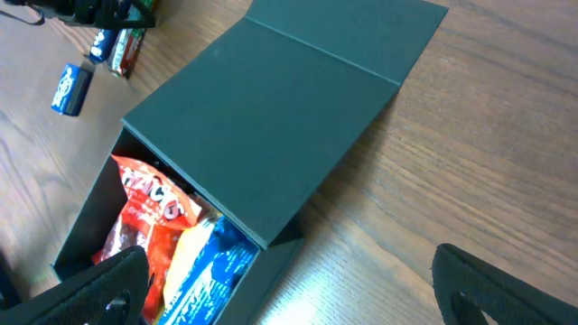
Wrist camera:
Report the depth value at the surface at <322, 73>.
Its depth is about 28.4 cm.

What's the depth to the surface at <386, 260>?
Its depth is about 25.1 cm.

Depth to the surface at <290, 26>, please.
It's about 31.9 cm away.

Is the surface at <153, 158> nearer to the camera than the surface at <413, 312>, or the other way round?
That's the surface at <413, 312>.

Which is the closer of the two, the surface at <245, 276> or the surface at <63, 184>?
The nearer one is the surface at <245, 276>.

